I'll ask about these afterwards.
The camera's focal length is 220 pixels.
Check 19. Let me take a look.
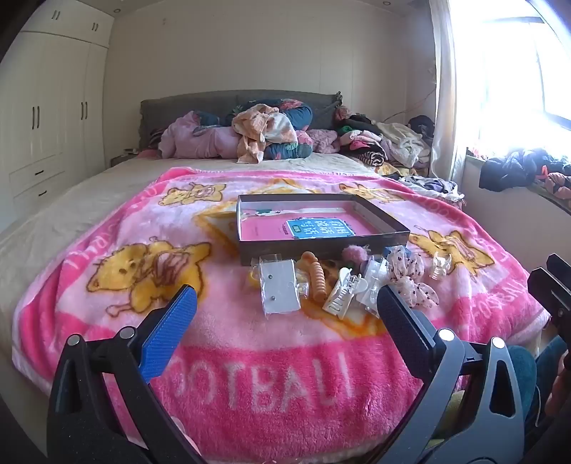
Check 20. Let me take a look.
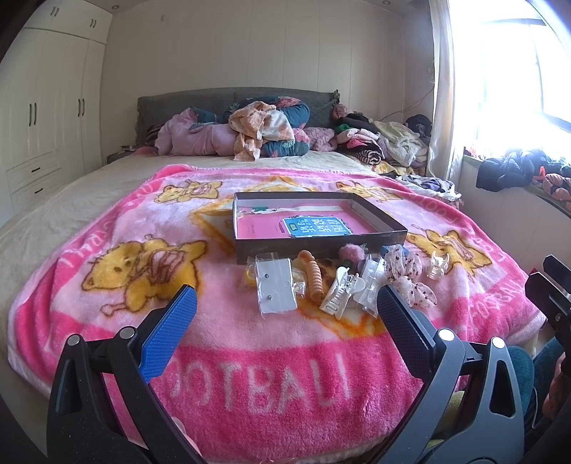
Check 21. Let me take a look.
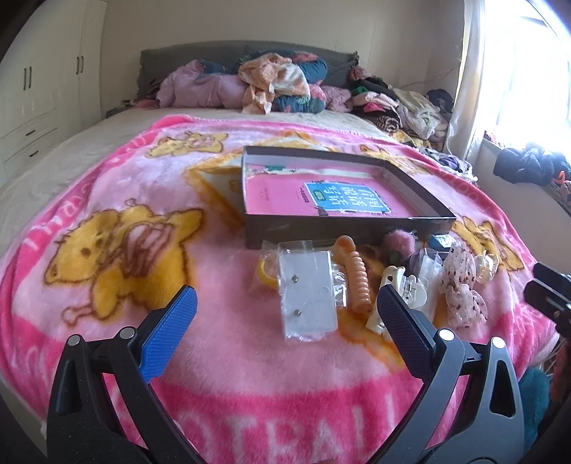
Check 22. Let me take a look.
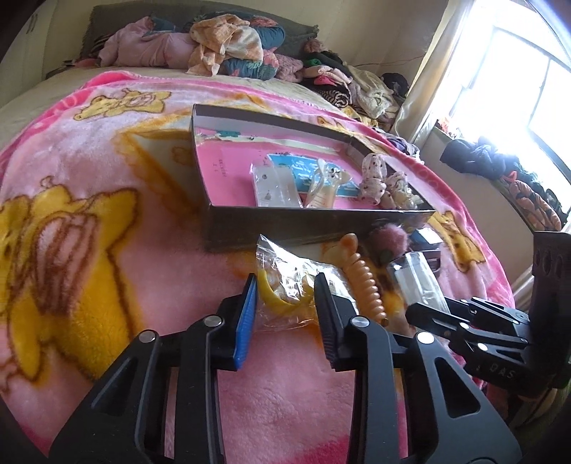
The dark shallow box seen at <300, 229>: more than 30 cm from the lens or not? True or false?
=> false
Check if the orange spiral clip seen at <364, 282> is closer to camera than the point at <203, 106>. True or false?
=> true
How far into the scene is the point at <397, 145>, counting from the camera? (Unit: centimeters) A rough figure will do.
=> 133
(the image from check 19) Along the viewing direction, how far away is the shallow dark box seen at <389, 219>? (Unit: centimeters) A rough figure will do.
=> 42
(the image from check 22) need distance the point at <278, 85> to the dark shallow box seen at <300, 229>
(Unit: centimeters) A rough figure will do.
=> 115
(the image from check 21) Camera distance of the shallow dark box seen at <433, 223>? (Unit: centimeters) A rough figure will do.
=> 24
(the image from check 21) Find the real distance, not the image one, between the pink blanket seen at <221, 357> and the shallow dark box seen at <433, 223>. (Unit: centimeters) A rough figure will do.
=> 28
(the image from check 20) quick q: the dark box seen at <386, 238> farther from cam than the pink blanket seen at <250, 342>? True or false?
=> true
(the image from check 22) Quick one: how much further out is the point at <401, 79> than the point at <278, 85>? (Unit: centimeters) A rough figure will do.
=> 58
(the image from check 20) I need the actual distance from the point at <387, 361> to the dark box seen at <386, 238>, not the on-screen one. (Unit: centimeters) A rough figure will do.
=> 22
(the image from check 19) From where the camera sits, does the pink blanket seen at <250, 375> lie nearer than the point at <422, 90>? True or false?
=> true
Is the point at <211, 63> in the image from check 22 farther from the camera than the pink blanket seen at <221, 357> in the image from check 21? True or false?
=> true
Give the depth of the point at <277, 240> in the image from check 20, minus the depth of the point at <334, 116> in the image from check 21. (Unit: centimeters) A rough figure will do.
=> -96
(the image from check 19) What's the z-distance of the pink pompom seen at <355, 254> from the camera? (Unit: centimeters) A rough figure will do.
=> 31
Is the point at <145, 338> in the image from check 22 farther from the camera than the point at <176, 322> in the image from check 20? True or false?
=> false
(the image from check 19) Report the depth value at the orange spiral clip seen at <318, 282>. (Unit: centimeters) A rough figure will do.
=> 27
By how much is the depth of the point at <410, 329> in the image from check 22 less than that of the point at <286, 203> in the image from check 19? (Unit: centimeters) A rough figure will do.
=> 38
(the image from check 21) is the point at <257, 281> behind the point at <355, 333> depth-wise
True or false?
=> true
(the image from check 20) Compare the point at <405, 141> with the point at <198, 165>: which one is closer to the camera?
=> point at <198, 165>
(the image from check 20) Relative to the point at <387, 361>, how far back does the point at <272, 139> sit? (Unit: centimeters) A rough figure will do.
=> 113
